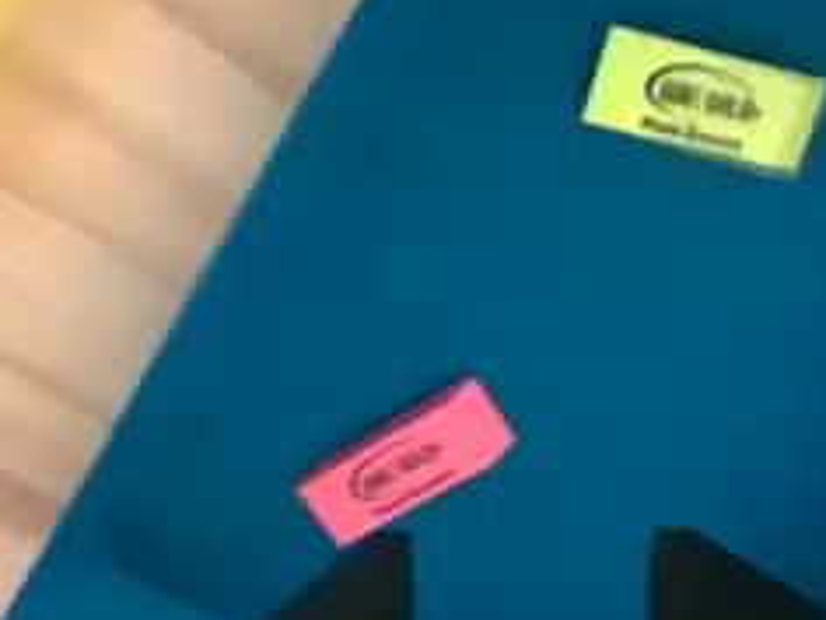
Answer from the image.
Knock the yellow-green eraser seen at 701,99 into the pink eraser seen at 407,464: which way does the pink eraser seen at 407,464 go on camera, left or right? left
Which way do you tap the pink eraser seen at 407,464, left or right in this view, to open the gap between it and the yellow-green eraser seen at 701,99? left
